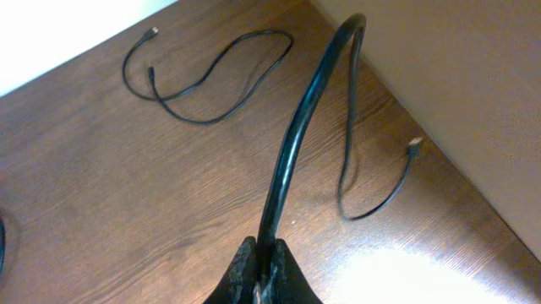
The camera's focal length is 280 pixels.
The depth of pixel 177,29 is 535 mm.
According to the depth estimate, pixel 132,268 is 424 mm from the camera.
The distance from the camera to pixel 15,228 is 440 mm.
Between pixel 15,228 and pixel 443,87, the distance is 703 mm.
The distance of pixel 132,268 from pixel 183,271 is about 80 mm.
